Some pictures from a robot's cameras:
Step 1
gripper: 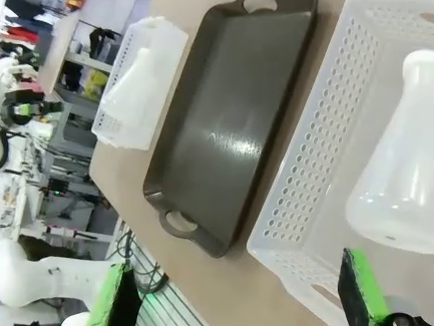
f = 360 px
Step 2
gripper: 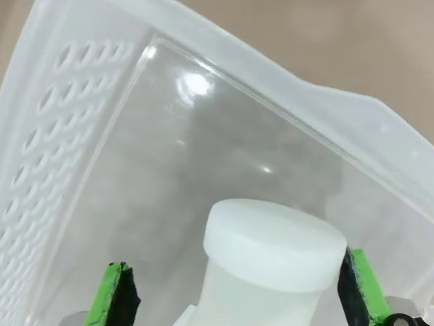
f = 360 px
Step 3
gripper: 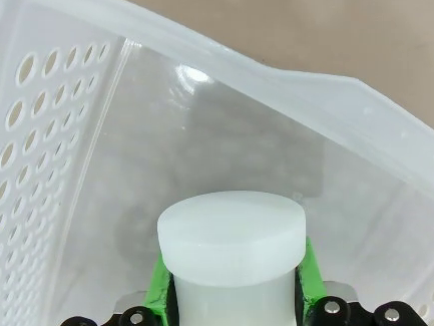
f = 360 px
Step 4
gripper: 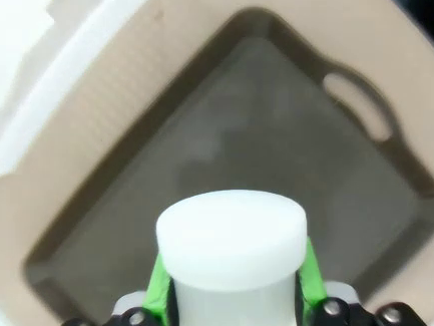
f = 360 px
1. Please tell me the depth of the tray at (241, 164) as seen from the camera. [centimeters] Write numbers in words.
thirty-five centimetres
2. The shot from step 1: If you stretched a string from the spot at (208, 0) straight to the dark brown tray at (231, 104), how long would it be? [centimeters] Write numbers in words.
thirty centimetres
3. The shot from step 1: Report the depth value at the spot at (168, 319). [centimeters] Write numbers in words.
eighty-two centimetres
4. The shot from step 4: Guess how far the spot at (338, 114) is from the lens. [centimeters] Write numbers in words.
thirty-three centimetres
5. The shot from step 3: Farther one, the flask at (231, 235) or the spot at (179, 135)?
the spot at (179, 135)
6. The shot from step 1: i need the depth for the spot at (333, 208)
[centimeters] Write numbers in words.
thirty-eight centimetres
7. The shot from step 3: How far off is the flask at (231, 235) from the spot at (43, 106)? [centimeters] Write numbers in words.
seven centimetres
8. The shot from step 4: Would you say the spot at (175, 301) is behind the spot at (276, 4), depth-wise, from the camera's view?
no
